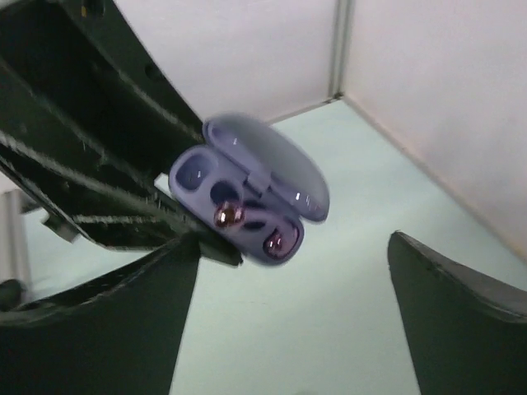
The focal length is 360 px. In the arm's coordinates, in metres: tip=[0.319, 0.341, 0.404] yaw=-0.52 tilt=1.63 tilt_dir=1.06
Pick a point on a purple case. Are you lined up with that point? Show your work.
Purple case: pixel (246, 181)
Going straight down, the gripper lands at: (293, 239)
Error right in the image: about -0.019 m
Error up in the image: about 0.012 m
Image right, in the arm's axes = (cos(yaw), sin(yaw)) = (cos(-0.52), sin(-0.52)) = (0.868, -0.497)
Image up, in the arm's axes = (-sin(yaw), cos(yaw)) = (0.497, 0.868)
Move = error right * image right + error up * image up = -0.019 * (0.868, -0.497) + 0.012 * (0.497, 0.868) = (-0.011, 0.020) m
New position = tip + move = (0.319, 0.341) + (-0.011, 0.020) = (0.308, 0.361) m
Distance to move = sqrt((-0.011)^2 + 0.020^2) = 0.023 m
Lined up (within 0.02 m)? 0.023 >= 0.02, so no
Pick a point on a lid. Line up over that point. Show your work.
Lid: pixel (285, 174)
Going straight down, the gripper lands at: (293, 239)
Error right in the image: about -0.003 m
Error up in the image: about 0.009 m
Image right, in the arm's axes = (cos(yaw), sin(yaw)) = (cos(-0.52), sin(-0.52)) = (0.868, -0.497)
Image up, in the arm's axes = (-sin(yaw), cos(yaw)) = (0.497, 0.868)
Move = error right * image right + error up * image up = -0.003 * (0.868, -0.497) + 0.009 * (0.497, 0.868) = (0.002, 0.009) m
New position = tip + move = (0.319, 0.341) + (0.002, 0.009) = (0.321, 0.350) m
Distance to move = sqrt(0.002^2 + 0.009^2) = 0.009 m
Lined up already (within 0.02 m)? 0.009 < 0.02, so yes
